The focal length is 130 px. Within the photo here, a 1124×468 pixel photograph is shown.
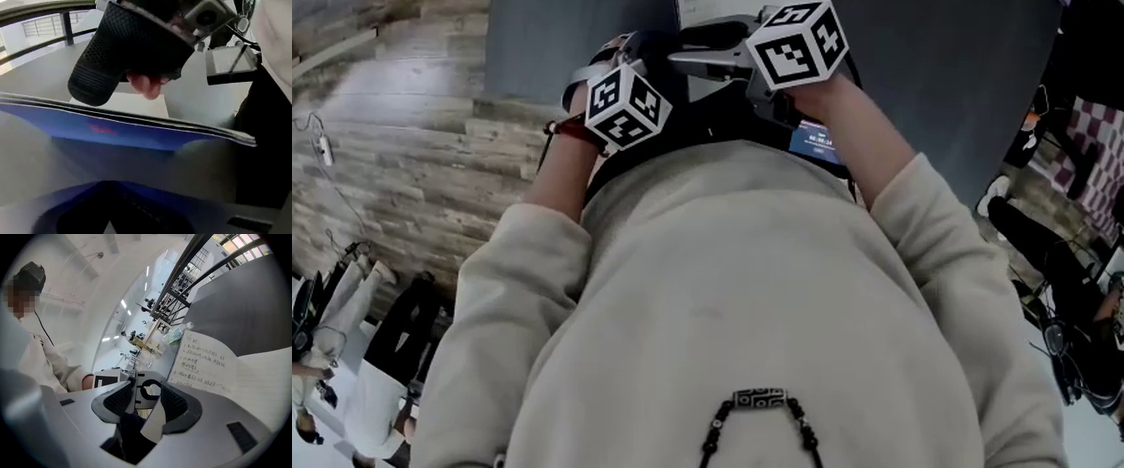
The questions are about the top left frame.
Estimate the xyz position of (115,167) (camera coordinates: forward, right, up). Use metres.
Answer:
(0.180, -0.040, -0.072)

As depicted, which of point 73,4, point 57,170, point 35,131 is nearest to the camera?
point 57,170

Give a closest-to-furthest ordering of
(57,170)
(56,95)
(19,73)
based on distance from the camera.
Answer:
(57,170) < (56,95) < (19,73)

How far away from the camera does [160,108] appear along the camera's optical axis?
283 millimetres

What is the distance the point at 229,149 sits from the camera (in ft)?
0.765

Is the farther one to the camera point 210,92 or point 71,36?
point 71,36

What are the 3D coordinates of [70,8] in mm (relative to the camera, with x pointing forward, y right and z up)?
(587, -412, 665)

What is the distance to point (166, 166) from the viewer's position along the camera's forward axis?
0.640 feet

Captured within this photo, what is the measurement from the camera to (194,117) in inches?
11.03

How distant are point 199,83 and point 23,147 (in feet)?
1.501

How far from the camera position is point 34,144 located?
0.572 feet

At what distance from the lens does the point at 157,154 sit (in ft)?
0.681

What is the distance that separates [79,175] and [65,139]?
7.3cm

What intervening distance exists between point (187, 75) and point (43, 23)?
5852 mm

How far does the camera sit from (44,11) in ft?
1.484

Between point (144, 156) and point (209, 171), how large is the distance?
103 millimetres

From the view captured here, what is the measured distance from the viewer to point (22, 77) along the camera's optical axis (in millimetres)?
334

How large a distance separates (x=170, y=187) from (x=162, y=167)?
1.17 inches

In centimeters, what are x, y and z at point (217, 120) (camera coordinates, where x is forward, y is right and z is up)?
(28.4, 15.3, -0.8)

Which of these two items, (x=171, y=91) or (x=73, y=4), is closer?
(x=171, y=91)

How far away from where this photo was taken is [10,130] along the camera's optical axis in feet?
0.587

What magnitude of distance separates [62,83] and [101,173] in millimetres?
294
